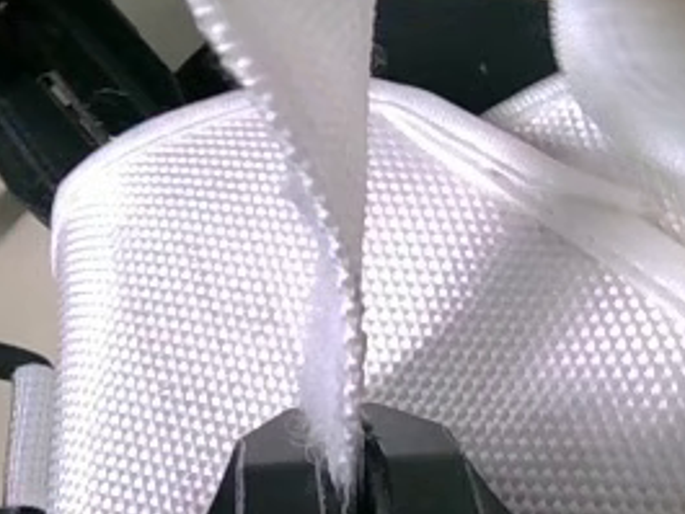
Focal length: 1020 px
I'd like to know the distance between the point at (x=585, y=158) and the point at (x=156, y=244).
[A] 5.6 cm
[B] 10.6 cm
A
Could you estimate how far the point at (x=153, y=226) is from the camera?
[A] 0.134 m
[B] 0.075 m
A
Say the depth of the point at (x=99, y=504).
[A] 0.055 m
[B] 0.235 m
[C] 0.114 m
C
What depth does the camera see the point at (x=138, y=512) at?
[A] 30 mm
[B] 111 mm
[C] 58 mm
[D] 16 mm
B
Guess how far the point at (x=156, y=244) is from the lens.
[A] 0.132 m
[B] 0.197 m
A
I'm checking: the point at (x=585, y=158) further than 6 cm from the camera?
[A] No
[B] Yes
B
